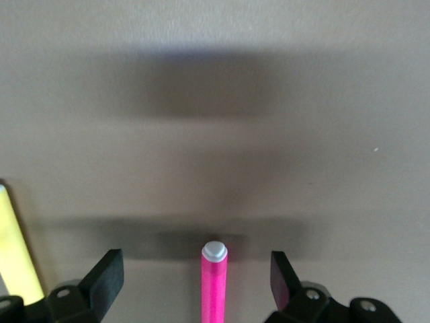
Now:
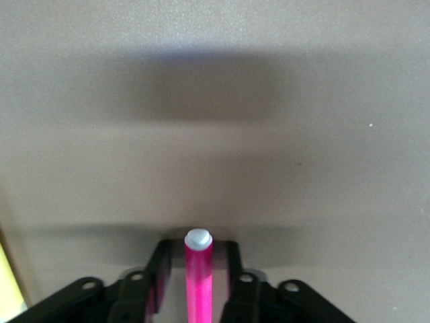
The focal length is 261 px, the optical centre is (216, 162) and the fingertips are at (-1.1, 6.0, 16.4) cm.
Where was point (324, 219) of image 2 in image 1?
[332, 214]
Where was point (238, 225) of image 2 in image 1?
[246, 219]
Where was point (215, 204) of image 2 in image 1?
[222, 201]
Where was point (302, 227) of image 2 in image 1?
[310, 221]
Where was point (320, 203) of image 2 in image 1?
[328, 199]
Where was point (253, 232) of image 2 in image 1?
[261, 226]
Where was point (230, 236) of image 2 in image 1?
[238, 229]
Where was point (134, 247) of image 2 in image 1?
[141, 238]
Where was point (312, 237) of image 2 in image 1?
[320, 231]
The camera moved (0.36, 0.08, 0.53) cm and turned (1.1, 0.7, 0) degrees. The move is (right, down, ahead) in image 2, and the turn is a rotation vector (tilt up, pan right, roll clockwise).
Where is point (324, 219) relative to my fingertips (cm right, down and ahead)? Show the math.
Match in image 1: (332, 214)
Lens distortion: small
Without the rotation = (332, 214) rotated by (-1.1, -0.7, 0) degrees = (329, 219)
Parallax in x = 329 - 324 = 5 px, too small to triangulate
Depth by eye ≈ 14.8 cm
Right of the camera = (x - centre x) × depth / focal length = (324 - 216) × 14.8 / 261 = 6.1 cm
Down from the camera = (y - centre y) × depth / focal length = (219 - 162) × 14.8 / 261 = 3.2 cm
Offset = (right, down, depth) - fingertips = (6.1, 3.2, 14.8) - (-1.1, 6.0, 16.4) = (7.2, -2.8, -1.6) cm
Would the fingertips close on that exact spot? no
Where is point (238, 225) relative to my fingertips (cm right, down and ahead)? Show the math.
Match in image 1: (246, 219)
Lens distortion: small
Without the rotation = (246, 219) rotated by (-1.1, -0.7, 0) degrees = (243, 224)
Parallax in x = 243 - 238 = 5 px, too small to triangulate
Depth by eye ≈ 15.0 cm
Right of the camera = (x - centre x) × depth / focal length = (238 - 216) × 15.0 / 261 = 1.3 cm
Down from the camera = (y - centre y) × depth / focal length = (225 - 162) × 15.0 / 261 = 3.6 cm
Offset = (right, down, depth) - fingertips = (1.3, 3.6, 15.0) - (-1.1, 6.0, 16.4) = (2.4, -2.4, -1.4) cm
Would the fingertips close on that exact spot? no
